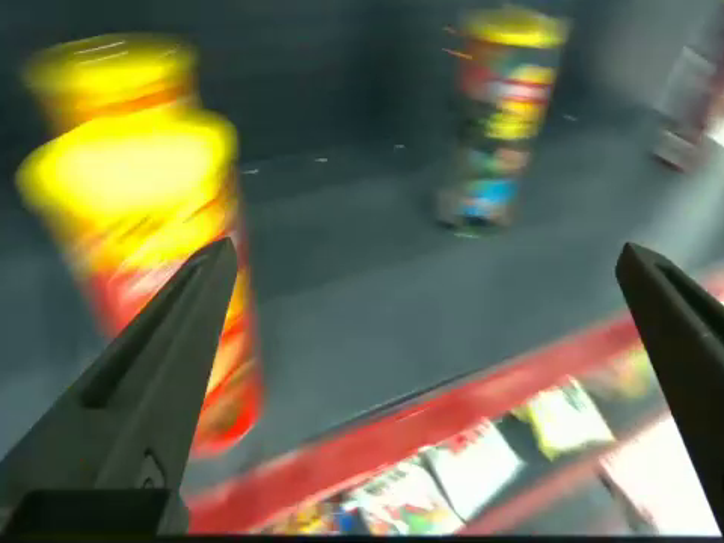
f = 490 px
Can you tell how far the green can at x=498, y=122 is from the camera? No need to be exact. Tell me briefly.
Seen from the camera, the green can at x=498, y=122 lies at a depth of 431 mm.
For the log: distance between the red can at x=153, y=258 and pixel x=682, y=242? No need to be exact. Tell me briefly.
The vector from the red can at x=153, y=258 to pixel x=682, y=242 has a length of 539 mm.
What is the direct line distance between pixel x=382, y=168 and the green can at x=498, y=122? No need to be exact. Tell me briefly.
From pixel x=382, y=168 to the green can at x=498, y=122 it is 187 mm.
Pixel x=711, y=180 closer than 1000 mm to the lens?
yep
Which would the camera see as farther away: pixel x=246, y=178 or pixel x=94, y=189? Tell me briefly.
Between pixel x=246, y=178 and pixel x=94, y=189, the object deeper in the scene is pixel x=246, y=178.
From this vantage point, how far off is the red can at x=153, y=258? No need to be exact. Tell me briefly.
The distance between the lens and the red can at x=153, y=258 is 219 mm.
